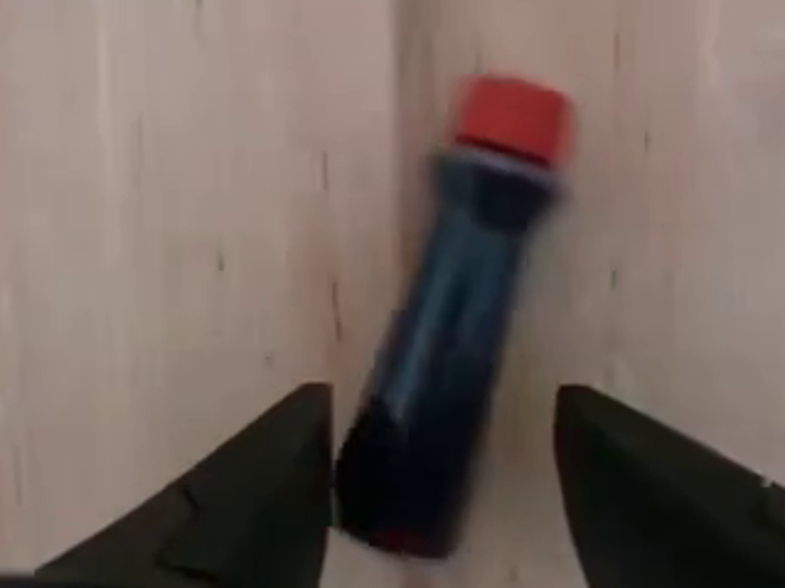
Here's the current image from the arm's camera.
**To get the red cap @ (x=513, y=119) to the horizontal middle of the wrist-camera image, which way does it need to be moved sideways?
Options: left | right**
left

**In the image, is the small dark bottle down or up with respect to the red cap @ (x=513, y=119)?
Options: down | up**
down

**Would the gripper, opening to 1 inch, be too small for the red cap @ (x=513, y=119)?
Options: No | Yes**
No

